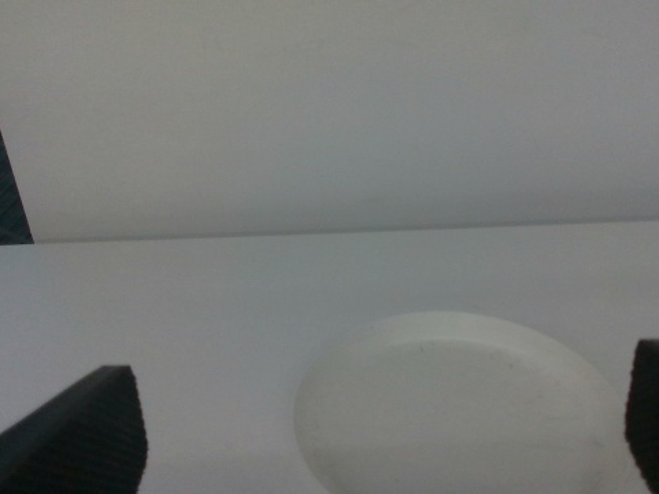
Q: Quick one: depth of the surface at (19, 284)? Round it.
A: 51 cm
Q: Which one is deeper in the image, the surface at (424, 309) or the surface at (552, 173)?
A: the surface at (552, 173)
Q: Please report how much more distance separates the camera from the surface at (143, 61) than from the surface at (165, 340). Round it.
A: 11 cm
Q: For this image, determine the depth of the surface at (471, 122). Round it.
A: 58 cm
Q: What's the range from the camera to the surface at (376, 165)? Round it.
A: 60 cm
